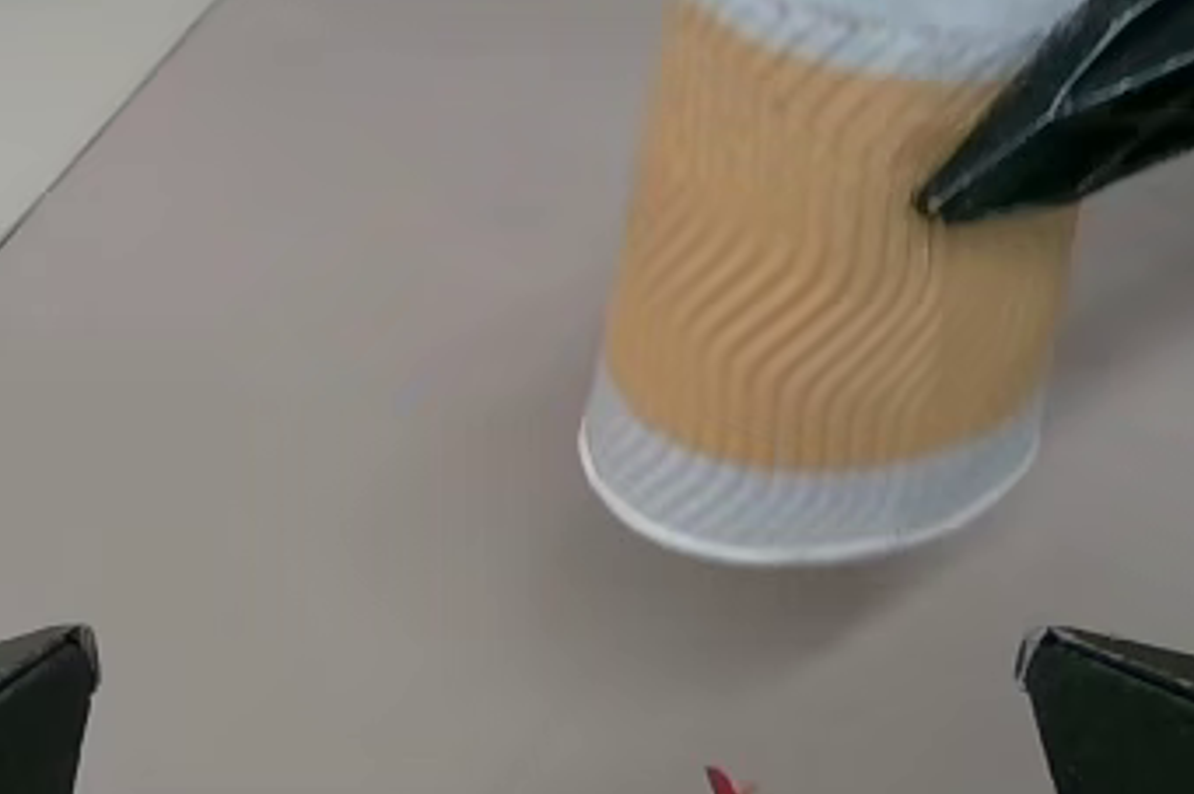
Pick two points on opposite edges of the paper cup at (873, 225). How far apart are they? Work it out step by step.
Physical span ≈ 6.4 cm
Opposite edges: (639, 182), (1069, 262)
Span in the image = √((1069 - 639)² + (262 - 182)²) = 437 px
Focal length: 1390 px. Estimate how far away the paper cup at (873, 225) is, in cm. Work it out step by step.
Distance = focal length · physical span / span in the image = 1390 · 6.4 / 437 = 20.4 cm
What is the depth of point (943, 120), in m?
0.175
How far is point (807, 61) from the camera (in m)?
0.177
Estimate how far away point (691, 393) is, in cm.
21.6
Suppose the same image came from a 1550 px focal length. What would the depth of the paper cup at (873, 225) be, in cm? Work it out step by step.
Distance = focal length · physical span / span in the image = 1550 · 6.4 / 437 = 22.7 cm
